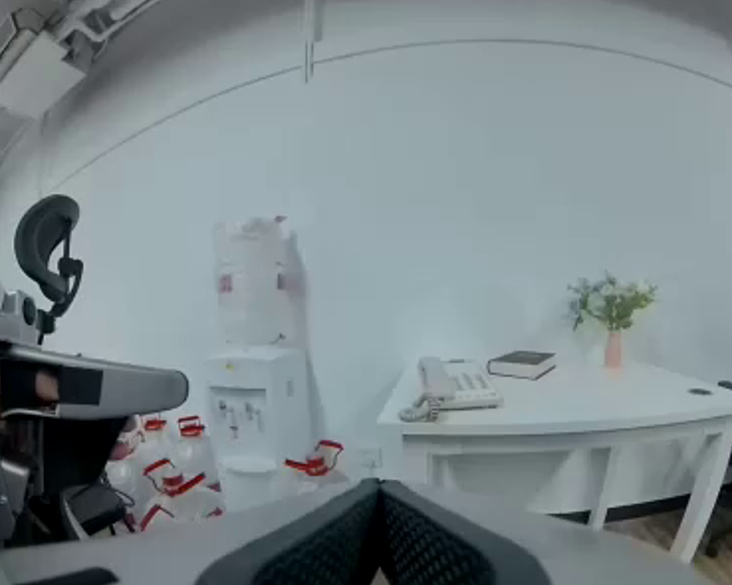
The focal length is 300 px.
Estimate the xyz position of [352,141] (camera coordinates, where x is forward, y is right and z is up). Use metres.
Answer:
(1.251, -0.061, 0.650)

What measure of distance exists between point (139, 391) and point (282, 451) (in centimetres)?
97.7

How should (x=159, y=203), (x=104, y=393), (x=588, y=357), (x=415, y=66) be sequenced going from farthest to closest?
(x=159, y=203)
(x=415, y=66)
(x=588, y=357)
(x=104, y=393)

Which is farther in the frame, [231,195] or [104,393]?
[231,195]

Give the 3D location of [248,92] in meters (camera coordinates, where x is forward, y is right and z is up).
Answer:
(1.408, -0.605, 1.062)

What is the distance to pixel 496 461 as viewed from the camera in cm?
103.8

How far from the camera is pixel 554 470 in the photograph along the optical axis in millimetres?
980

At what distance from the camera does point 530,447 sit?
487 millimetres

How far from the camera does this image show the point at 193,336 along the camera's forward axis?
54.33 inches

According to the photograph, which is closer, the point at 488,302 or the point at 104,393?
the point at 104,393

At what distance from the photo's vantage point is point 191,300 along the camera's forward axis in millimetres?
1394

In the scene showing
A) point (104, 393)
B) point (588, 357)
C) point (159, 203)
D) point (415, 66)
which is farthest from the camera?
point (159, 203)

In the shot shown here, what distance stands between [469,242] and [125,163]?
2104mm

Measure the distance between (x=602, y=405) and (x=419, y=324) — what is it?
27.57 inches

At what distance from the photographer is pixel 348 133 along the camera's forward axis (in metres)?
1.26

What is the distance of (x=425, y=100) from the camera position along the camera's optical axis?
1.19 metres

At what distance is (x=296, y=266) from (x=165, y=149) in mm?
1167

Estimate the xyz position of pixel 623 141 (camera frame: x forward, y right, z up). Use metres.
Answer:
(0.986, 1.071, 0.682)

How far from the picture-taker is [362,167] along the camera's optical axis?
1231mm

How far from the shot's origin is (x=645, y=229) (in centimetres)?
94.6

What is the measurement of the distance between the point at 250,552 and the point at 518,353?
3.587 feet

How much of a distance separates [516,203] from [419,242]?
0.41m

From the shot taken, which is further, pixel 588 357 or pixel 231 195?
pixel 231 195
